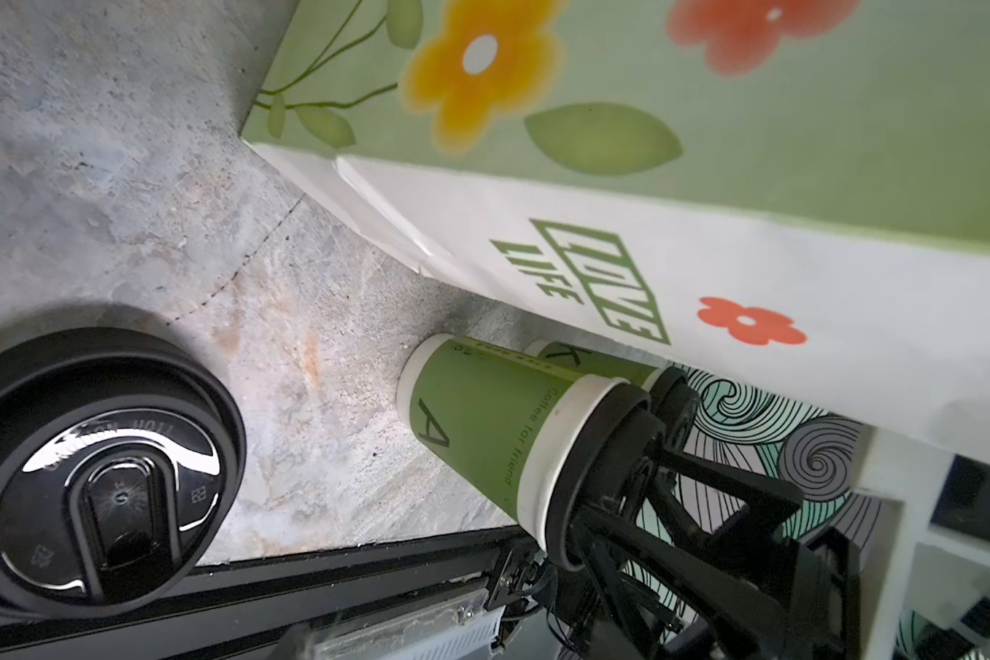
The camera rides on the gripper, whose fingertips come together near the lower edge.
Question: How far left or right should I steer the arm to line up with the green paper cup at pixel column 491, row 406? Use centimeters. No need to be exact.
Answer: 2 centimeters to the right

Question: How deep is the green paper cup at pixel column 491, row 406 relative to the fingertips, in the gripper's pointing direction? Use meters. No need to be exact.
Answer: 0.14 meters

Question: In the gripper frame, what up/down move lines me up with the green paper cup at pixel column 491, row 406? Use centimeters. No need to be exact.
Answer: 4 centimeters down

